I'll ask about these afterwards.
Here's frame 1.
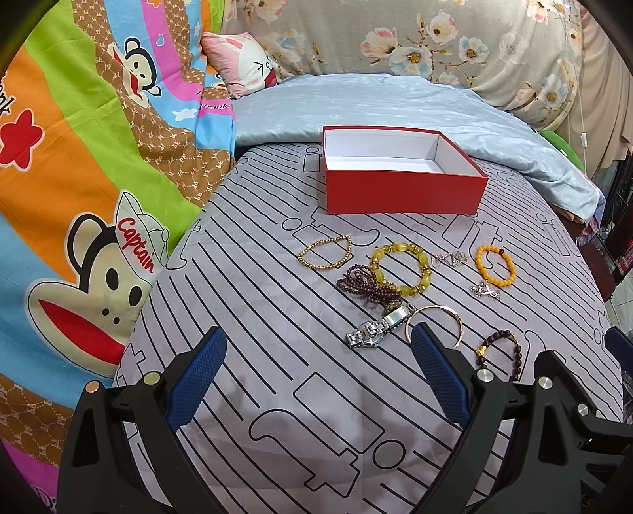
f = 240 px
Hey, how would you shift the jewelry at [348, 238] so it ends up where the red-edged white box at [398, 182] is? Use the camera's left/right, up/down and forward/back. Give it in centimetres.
Right by 6.4 centimetres, up by 6.9 centimetres and back by 0.9 centimetres.
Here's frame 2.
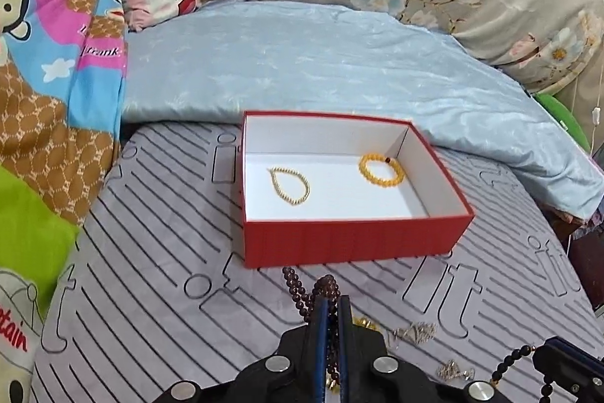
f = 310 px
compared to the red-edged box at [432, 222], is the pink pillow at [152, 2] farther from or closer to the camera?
Farther.
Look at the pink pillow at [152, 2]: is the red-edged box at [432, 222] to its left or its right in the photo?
Right.
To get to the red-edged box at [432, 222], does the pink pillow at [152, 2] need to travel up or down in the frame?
Down.
